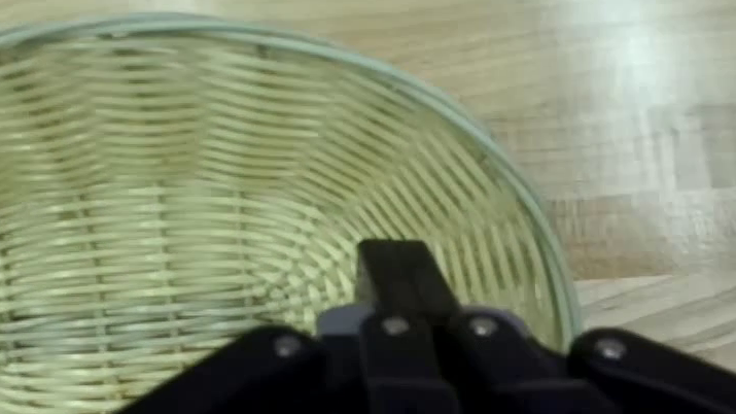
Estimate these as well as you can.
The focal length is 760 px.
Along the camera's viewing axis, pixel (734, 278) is 0.26 m out.
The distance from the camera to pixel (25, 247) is 0.23 m.
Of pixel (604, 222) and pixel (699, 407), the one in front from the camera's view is pixel (699, 407).
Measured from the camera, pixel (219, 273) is 0.24 m away.
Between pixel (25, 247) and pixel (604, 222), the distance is 0.18 m.
